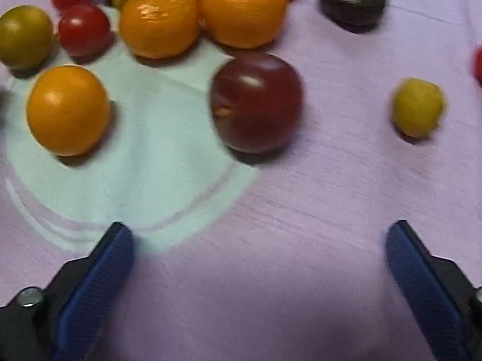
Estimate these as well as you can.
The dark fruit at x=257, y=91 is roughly 3.5 centimeters across.
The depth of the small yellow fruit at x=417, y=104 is 14.2 centimeters.
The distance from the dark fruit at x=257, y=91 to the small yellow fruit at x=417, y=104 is 7.2 centimeters.
